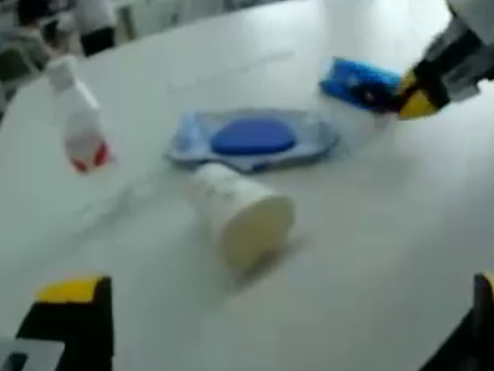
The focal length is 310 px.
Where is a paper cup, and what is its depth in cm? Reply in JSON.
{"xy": [243, 215], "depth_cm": 22.4}
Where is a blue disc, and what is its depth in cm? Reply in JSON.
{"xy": [252, 139], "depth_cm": 38.5}
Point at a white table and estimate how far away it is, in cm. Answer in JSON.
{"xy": [394, 245], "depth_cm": 25.9}
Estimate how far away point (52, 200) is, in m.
0.325
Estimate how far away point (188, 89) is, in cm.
56.5
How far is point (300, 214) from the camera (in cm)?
29.9
